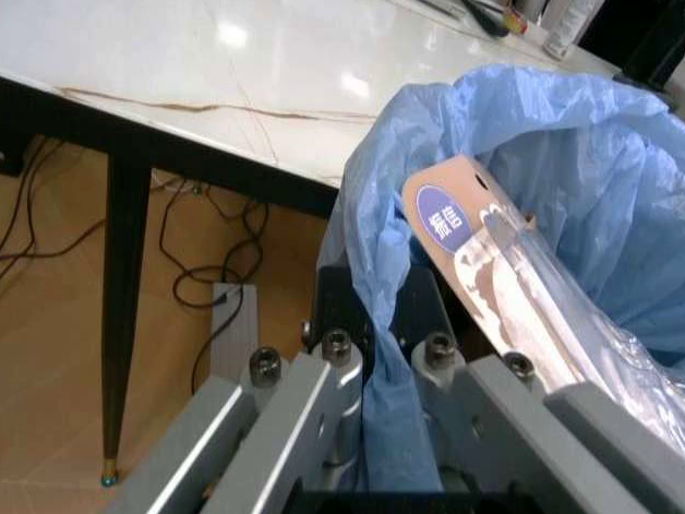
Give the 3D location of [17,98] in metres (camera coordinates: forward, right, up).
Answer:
(0.281, -0.262, 0.096)

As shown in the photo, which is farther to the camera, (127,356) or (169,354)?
(169,354)

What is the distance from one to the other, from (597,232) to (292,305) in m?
1.045

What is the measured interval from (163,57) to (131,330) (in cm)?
34.6

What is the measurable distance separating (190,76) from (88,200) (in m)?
1.021

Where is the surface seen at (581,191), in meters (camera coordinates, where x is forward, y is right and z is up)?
(0.189, 0.128, 0.026)

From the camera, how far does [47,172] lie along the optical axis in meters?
1.114

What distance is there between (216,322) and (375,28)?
75.0 cm

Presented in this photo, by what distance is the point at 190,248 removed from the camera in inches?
45.64

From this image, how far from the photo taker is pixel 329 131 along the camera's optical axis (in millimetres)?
379

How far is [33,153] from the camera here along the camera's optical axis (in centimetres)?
113.3

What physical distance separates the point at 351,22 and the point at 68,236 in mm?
995

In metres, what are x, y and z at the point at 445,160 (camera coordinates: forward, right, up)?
(0.157, 0.046, 0.032)

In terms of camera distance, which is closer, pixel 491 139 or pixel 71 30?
pixel 491 139

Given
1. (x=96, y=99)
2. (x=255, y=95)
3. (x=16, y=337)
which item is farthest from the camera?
(x=16, y=337)

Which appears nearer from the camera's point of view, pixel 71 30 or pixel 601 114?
pixel 601 114

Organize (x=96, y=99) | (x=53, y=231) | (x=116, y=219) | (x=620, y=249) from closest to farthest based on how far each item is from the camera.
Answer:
(x=620, y=249) < (x=96, y=99) < (x=116, y=219) < (x=53, y=231)

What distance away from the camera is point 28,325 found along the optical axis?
880 millimetres

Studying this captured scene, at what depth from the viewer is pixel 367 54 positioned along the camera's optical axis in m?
0.489

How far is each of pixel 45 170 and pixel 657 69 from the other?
72.42 inches

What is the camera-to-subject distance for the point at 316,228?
4.602ft

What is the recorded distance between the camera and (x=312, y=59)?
0.434 m

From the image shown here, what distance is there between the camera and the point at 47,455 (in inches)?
30.11
